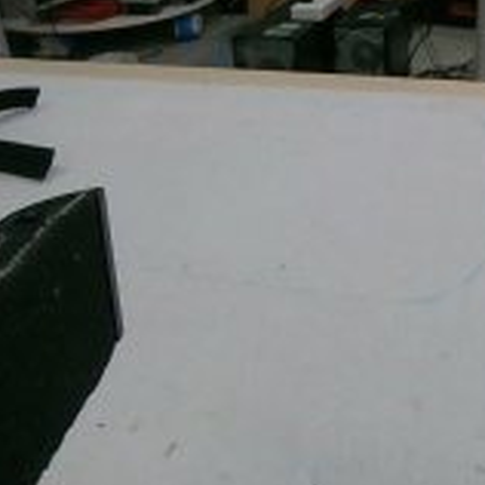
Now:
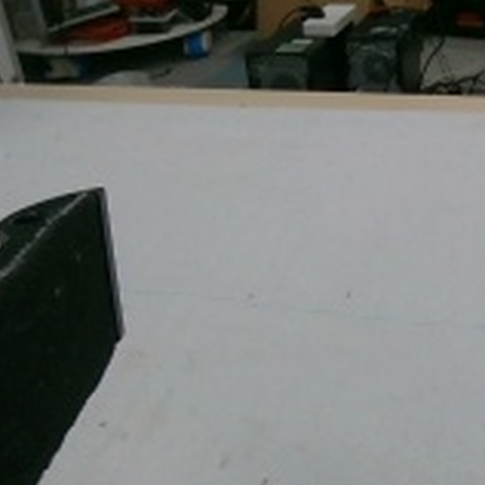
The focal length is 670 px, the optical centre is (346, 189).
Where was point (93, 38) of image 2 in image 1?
[83, 17]
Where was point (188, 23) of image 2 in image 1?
[179, 4]
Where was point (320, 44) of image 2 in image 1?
[308, 29]
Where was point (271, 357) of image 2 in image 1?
[197, 326]
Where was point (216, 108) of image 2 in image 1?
[178, 85]
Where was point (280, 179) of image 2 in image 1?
[232, 155]
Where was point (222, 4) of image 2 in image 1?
out of view
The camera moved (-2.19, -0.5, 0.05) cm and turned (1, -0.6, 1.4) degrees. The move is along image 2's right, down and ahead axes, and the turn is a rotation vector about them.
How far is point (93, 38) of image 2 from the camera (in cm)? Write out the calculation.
Same point in image 1: (83, 17)
Lens distortion: small
Without the rotation = (83, 17) rotated by (-1, 0.6, -1.4) degrees = (88, 36)
Disparity in x = 88 - 93 = -5 px, too small to triangulate
Estimated depth ≈ 274.8 cm
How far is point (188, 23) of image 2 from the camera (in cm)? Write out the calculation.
Same point in image 1: (179, 4)
Lens distortion: small
Without the rotation = (179, 4) rotated by (-1, 0.6, -1.4) degrees = (183, 21)
Disparity in x = 183 - 188 = -5 px, too small to triangulate
Estimated depth ≈ 292.5 cm
